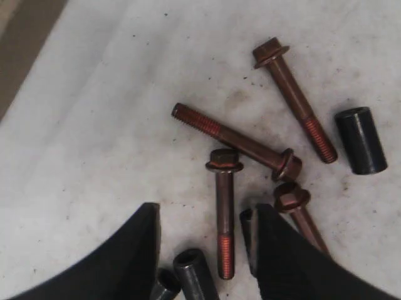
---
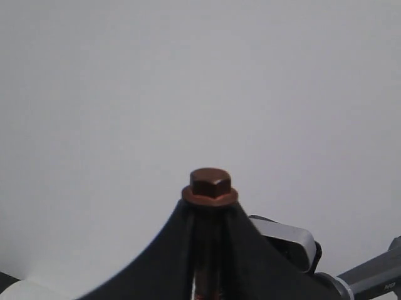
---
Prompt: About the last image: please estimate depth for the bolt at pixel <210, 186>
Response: 0.102 m.

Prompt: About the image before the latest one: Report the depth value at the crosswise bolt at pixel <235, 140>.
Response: 0.164 m.

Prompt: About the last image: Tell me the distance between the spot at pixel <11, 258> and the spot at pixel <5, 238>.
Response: 0.048 m.

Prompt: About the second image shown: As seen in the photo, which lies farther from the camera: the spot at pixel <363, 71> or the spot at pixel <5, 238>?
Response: The spot at pixel <5, 238>.

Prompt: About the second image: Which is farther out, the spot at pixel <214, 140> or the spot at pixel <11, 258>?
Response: The spot at pixel <11, 258>.

